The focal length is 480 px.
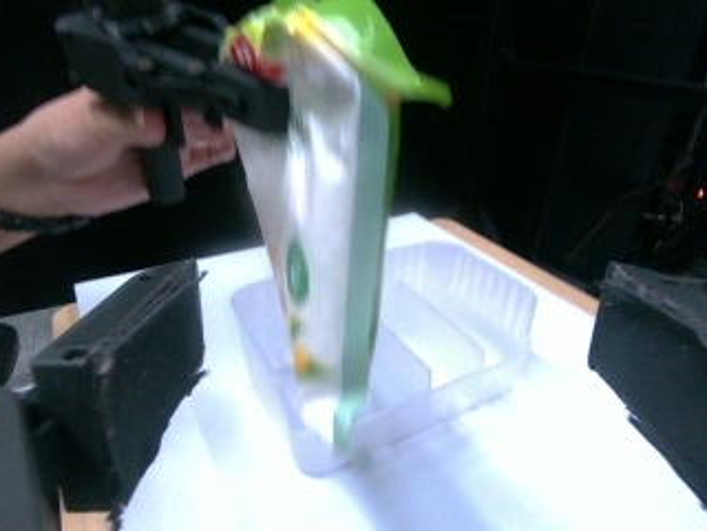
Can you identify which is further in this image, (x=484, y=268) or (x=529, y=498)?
(x=484, y=268)

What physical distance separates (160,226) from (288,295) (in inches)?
53.26

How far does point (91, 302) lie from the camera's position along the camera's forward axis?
0.542 meters

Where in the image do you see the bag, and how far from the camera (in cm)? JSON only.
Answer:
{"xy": [323, 233], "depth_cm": 16.6}

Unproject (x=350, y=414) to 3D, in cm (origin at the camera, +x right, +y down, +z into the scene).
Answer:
(-0.1, 5.8, 18.6)

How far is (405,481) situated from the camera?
348 millimetres

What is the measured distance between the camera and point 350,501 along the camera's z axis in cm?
33.2

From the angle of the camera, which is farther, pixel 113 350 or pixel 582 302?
pixel 582 302

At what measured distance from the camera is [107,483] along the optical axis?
0.198 ft

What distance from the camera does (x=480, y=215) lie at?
1749 mm

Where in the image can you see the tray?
(456, 321)

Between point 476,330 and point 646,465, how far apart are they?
0.172 m

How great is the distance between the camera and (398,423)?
358 mm

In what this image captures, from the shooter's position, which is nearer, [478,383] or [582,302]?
[478,383]

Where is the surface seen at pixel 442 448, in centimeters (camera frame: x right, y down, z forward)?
(7.0, 14.3, 37.5)

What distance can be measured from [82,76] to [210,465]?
27.3 centimetres

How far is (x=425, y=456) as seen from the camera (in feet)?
1.206

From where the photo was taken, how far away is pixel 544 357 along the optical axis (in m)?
0.476

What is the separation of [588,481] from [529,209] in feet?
4.627
